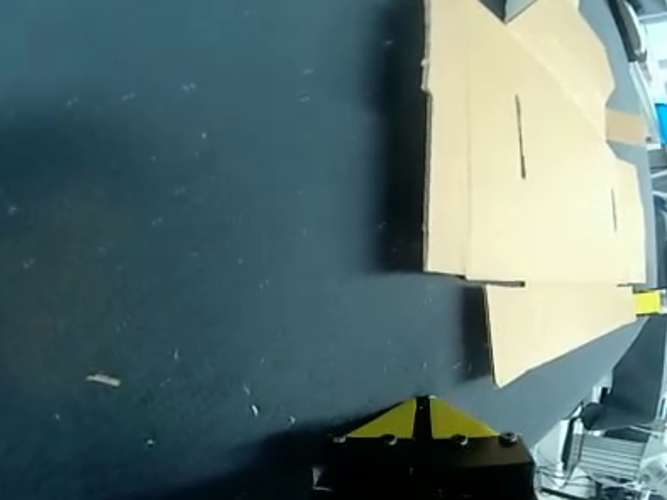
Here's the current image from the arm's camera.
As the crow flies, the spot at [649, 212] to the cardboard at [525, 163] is 55.6 cm.
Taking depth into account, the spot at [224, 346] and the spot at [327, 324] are 2.6 cm apart.
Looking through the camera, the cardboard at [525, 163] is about 14.6 cm away.
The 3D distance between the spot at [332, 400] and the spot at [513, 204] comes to 11.0 cm.
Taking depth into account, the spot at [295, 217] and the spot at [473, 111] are 8.5 cm apart.
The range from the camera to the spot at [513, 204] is 13.7 cm.
